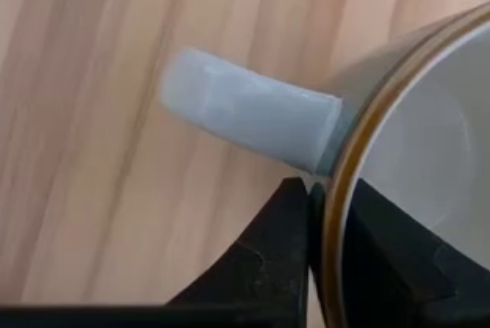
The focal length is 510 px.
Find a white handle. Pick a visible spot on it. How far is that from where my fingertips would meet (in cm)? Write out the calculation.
Where the fingertips would meet: pixel (328, 198), depth ~ 10.9 cm
White handle: pixel (263, 113), depth ~ 10.5 cm
Forward = object depth - fingertip depth = 10.5 - 10.9 = -0.4 cm
Right of the fingertips ~ -1.4 cm
Down from the fingertips ~ -1.8 cm
Straight-line distance = sqrt(forward**2 + right**2 + down**2) = sqrt((-0.4)**2 + (-1.4)**2 + (-1.8)**2) = 2.3 cm
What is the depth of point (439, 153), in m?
0.15
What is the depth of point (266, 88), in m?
0.11
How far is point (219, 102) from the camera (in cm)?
10.6
